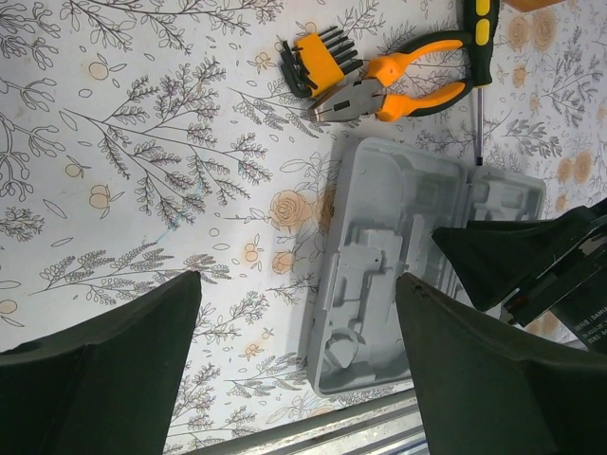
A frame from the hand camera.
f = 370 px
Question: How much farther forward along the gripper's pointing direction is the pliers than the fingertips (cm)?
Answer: 14.5 centimetres

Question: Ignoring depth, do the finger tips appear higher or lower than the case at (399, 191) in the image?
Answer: lower

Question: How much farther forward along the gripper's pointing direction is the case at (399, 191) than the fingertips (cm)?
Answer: 14.0 centimetres

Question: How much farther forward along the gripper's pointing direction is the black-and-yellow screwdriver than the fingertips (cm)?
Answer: 23.1 centimetres

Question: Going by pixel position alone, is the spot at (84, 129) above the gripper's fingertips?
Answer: yes

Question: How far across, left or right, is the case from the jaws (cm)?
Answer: right by 8.2 centimetres

